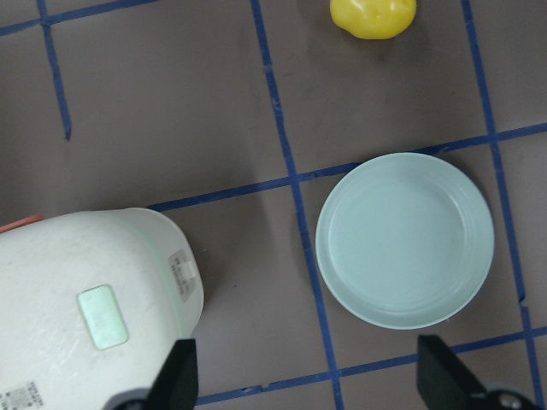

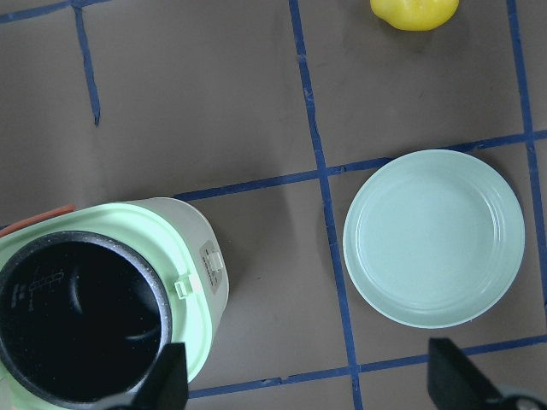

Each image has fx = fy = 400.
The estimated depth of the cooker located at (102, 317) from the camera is 40.3 cm.
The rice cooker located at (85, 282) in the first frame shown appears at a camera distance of 28.4 cm.
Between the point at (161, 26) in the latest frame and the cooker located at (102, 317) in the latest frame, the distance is 32.5 cm.
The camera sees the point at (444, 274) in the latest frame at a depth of 45.6 cm.
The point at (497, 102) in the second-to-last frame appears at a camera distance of 46.3 cm.
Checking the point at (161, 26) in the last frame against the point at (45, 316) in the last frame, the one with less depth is the point at (45, 316) in the last frame.
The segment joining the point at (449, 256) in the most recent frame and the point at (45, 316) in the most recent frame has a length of 41.5 cm.
